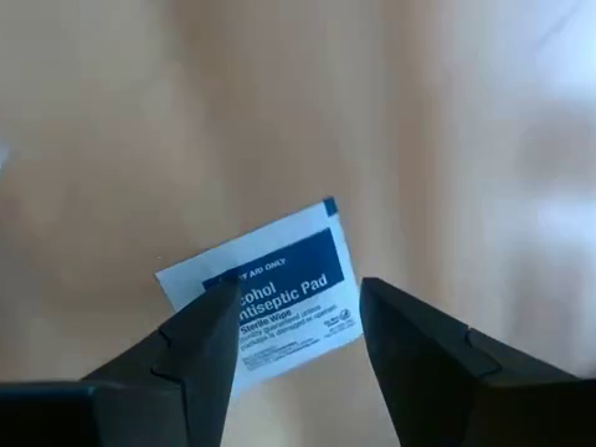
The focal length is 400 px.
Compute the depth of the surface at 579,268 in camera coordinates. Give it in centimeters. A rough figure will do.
Roughly 15 cm from the viewpoint.
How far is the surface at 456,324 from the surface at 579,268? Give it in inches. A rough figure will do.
Roughly 4 in.
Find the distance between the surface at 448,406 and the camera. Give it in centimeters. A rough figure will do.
7 cm or so.
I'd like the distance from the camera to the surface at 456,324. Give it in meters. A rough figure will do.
The depth is 0.08 m.
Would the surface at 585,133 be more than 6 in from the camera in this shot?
no
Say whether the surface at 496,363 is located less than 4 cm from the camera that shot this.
no
